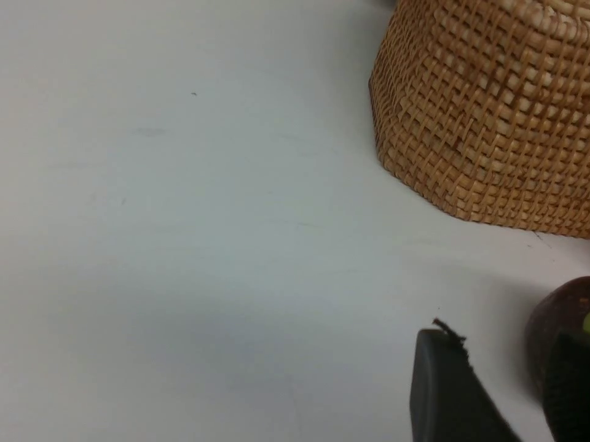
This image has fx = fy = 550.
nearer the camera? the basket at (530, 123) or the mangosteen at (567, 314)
The mangosteen is closer.
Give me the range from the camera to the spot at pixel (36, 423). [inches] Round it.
The spot at pixel (36, 423) sits about 7 inches away.
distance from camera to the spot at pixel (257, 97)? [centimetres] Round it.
The camera is 35 centimetres from the spot at pixel (257, 97).
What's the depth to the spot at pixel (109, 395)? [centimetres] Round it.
The camera is 20 centimetres from the spot at pixel (109, 395).
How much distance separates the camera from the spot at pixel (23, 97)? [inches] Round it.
12 inches from the camera.
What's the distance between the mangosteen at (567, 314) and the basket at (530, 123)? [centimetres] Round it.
About 9 centimetres.
